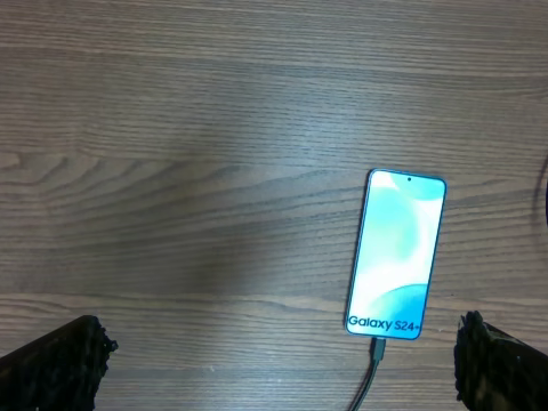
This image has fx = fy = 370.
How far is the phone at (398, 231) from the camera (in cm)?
35.2
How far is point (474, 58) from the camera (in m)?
0.35
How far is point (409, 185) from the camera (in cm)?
34.2
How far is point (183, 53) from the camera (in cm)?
32.1
